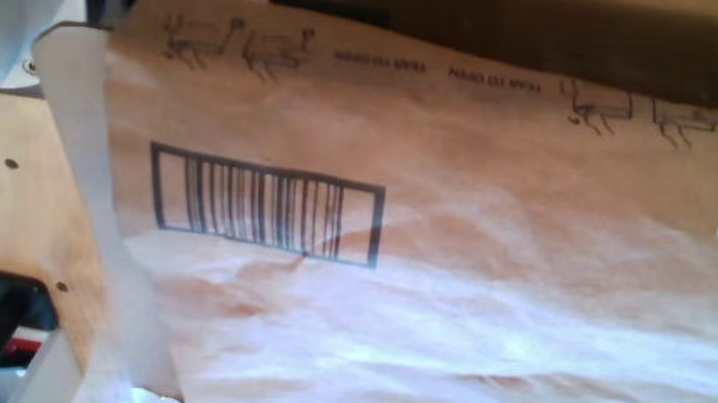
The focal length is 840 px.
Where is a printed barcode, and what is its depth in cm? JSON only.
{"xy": [314, 214], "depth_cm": 25.9}
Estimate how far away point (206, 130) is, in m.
0.25
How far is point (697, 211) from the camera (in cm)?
23.7
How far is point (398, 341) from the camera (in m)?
0.32
